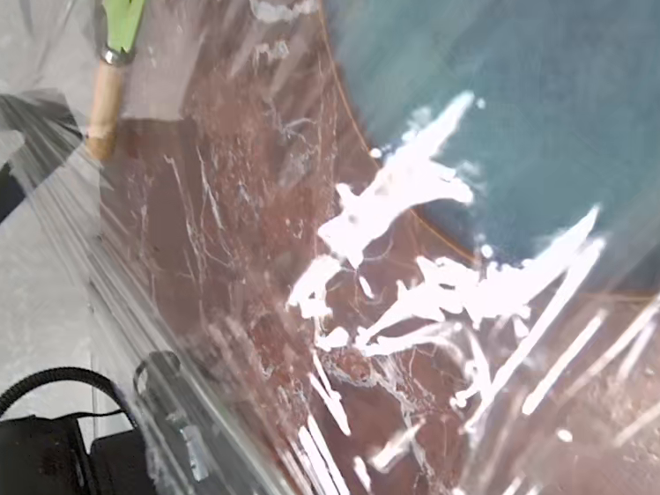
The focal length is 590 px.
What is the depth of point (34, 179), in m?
0.19
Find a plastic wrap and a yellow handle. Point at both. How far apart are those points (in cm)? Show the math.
Plastic wrap: at (598, 60), depth ~ 15.9 cm
Yellow handle: at (110, 75), depth ~ 44.7 cm
Offset across the image ~ 29.3 cm
Depth offset = 44.7 - 15.9 = 28.8 cm
Total distance = sqrt(offset across the image**2 + depth offset**2) = sqrt(29.3**2 + 28.8**2) = 41.1 cm
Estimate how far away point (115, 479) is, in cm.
36.9
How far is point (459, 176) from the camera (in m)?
0.20
